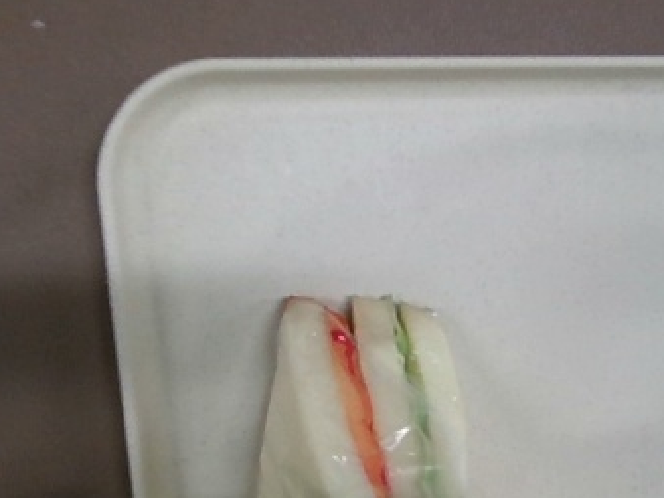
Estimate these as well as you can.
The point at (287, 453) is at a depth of 21 centimeters.
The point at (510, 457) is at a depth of 24 centimeters.
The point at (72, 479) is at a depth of 23 centimeters.
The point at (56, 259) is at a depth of 23 centimeters.
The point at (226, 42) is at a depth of 23 centimeters.
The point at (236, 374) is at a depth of 23 centimeters.
